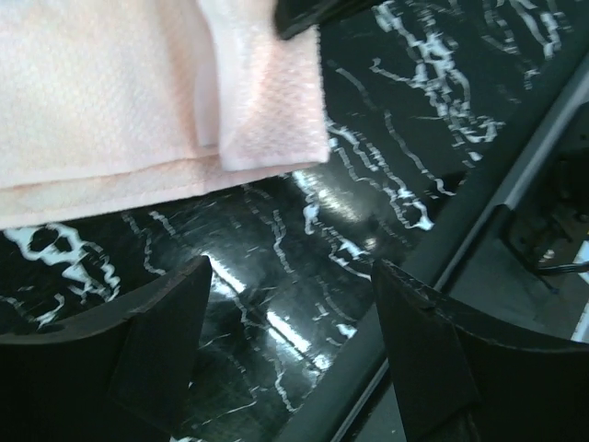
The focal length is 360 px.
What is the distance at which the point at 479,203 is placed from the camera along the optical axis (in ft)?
1.023

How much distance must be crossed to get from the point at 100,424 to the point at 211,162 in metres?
0.173

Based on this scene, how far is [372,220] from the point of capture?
26.8 centimetres

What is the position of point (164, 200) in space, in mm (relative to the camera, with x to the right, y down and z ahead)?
(-80, -15, 216)

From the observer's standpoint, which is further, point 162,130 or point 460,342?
point 162,130

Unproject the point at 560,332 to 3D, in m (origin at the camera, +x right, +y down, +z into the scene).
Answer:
(0.223, 0.092, 0.300)

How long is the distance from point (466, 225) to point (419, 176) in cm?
6.3

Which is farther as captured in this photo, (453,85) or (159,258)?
(453,85)

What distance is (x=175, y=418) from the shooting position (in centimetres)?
10.7

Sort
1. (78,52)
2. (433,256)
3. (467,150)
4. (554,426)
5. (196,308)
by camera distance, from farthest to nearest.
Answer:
(467,150)
(433,256)
(78,52)
(196,308)
(554,426)

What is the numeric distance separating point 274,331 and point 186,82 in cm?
16.3

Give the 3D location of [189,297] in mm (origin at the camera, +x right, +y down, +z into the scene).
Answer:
(-35, 24, 117)

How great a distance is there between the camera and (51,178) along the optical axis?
0.652 feet

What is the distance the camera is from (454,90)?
1.037 ft

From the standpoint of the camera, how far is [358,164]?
27.2cm

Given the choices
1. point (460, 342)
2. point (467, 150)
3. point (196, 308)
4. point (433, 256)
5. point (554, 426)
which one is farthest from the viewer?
point (467, 150)

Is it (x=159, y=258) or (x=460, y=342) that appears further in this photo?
(x=159, y=258)

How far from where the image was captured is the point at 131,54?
21.0 centimetres

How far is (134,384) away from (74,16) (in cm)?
22.0

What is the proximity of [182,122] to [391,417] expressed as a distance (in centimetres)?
23.6

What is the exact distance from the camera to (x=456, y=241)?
299 millimetres

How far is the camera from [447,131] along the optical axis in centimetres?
30.6

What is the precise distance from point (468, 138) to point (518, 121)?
0.070 m
